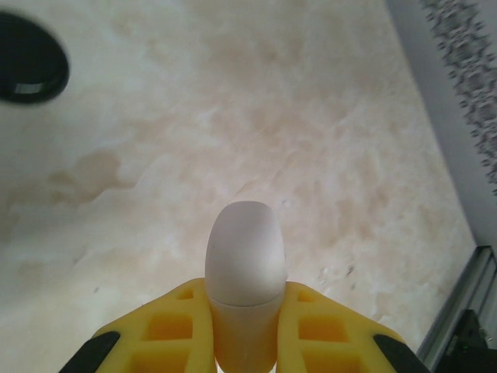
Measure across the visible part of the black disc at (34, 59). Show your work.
Actual span ~ 4.2 cm
Edge pixels: (34, 23), (34, 102)
Span in pixels = 102 - 23 = 79 px
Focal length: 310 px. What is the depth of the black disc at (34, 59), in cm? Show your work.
Distance from the camera = focal length * actual span / span in pixels = 310 * 4.2 / 79 = 16.5 cm
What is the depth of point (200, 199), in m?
0.22
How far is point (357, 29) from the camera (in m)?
0.46
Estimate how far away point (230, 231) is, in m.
0.08
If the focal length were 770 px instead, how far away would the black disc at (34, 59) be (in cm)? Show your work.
Distance from the camera = focal length * actual span / span in pixels = 770 * 4.2 / 79 = 40.9 cm
